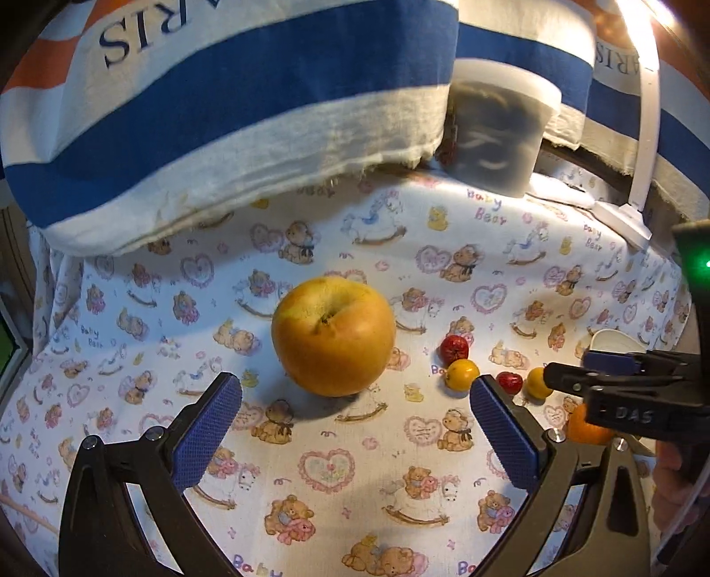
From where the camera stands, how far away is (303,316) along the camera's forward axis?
0.529ft

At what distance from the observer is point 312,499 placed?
130 mm

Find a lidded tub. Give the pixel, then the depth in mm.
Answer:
(498, 137), 159 mm

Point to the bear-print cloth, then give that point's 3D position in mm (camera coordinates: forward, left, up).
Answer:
(337, 470), at (148, 11, -111)

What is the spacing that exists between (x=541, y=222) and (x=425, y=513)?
229 mm

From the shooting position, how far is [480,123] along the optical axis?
6.25 inches

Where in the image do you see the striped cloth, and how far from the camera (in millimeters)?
(249, 97), 110 millimeters

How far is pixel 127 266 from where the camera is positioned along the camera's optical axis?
20.0 cm

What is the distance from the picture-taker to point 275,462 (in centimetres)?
14.8

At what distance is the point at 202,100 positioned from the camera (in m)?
0.105

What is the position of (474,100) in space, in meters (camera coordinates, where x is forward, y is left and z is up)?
(0.150, -0.090, 0.146)

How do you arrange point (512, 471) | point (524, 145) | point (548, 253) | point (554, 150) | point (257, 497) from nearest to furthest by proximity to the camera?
1. point (512, 471)
2. point (257, 497)
3. point (524, 145)
4. point (548, 253)
5. point (554, 150)

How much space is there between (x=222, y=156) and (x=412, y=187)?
0.124 metres

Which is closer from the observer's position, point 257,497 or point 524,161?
point 257,497

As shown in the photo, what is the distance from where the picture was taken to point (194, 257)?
0.666 feet

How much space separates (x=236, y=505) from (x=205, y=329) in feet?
0.528

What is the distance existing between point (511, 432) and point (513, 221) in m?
0.169

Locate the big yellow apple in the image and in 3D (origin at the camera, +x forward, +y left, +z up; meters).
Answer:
(333, 335), at (0.152, 0.011, -0.022)

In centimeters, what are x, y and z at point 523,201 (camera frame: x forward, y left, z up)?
(18.2, -13.9, 7.8)

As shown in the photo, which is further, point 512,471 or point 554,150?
point 554,150

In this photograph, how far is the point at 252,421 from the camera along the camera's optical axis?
0.170 m
